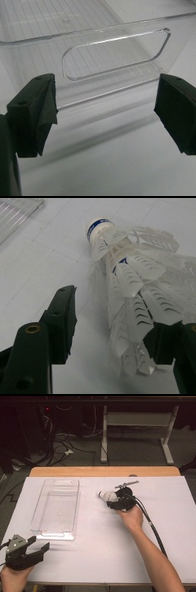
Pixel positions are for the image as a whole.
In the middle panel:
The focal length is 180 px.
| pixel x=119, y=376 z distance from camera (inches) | 4.7 |
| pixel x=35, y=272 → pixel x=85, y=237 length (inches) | 2.4 |
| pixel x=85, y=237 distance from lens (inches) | 6.9 |
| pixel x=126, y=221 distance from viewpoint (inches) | 7.0 |
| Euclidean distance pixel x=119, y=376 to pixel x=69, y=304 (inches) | 2.7 |
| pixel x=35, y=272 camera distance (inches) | 6.5 |
